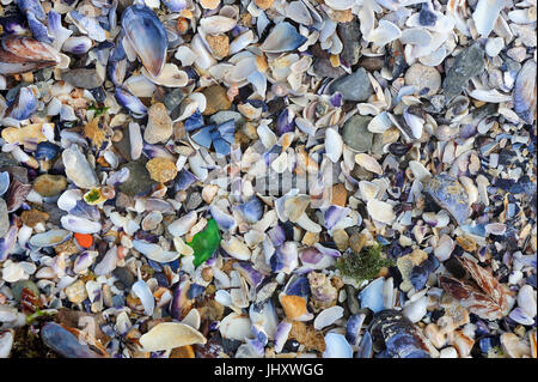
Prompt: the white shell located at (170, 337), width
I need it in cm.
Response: 1.8

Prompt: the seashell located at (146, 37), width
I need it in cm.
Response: 2.4

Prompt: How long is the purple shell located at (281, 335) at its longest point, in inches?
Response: 0.8

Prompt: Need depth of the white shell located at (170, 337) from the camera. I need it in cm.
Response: 53.5

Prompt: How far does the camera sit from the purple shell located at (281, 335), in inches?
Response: 21.2

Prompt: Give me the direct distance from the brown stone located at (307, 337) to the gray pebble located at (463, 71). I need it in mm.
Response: 209

